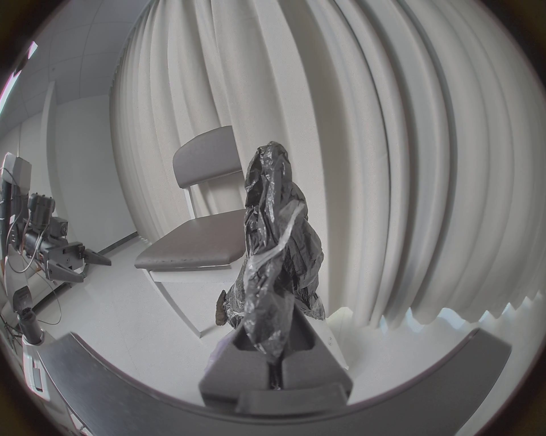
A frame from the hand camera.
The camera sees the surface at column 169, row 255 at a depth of 32.7 cm.
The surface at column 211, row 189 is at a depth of 70.7 cm.
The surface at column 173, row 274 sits 34.6 cm from the camera.
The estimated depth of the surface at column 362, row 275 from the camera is 36.8 cm.
